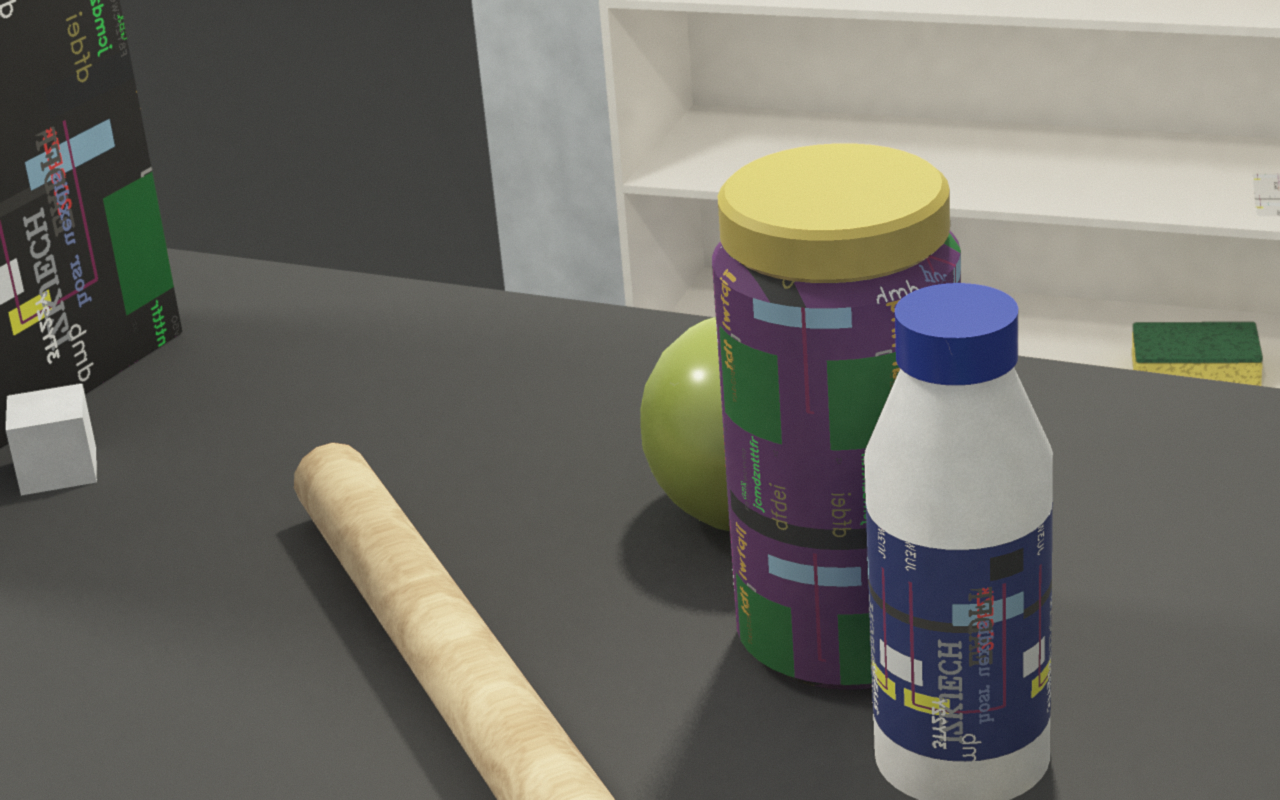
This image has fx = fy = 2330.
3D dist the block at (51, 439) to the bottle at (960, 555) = 35.4 centimetres.
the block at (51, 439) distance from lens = 79.1 centimetres.
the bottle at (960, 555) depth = 57.6 centimetres.
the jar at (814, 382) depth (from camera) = 61.0 centimetres.
